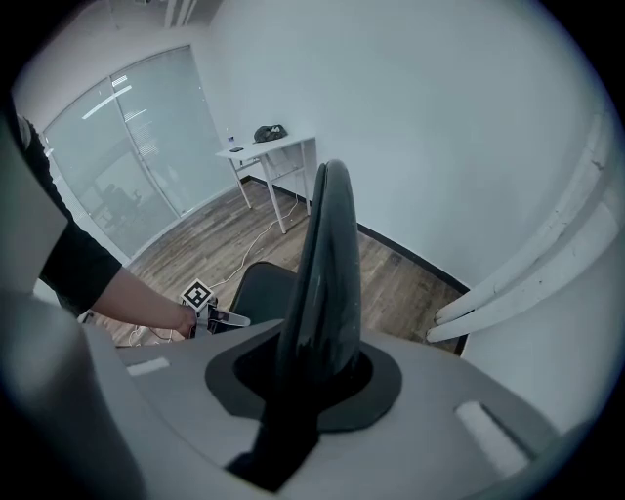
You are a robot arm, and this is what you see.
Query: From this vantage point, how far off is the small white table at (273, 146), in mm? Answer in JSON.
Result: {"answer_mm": 932}
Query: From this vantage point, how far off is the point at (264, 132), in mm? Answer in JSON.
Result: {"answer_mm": 1123}
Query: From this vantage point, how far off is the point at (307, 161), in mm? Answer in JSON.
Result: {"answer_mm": 1280}
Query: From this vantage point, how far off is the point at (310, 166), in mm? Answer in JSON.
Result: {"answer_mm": 1297}
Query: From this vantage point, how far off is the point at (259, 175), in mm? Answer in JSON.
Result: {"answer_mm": 2228}
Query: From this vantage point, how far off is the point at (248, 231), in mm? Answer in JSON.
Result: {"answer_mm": 1581}
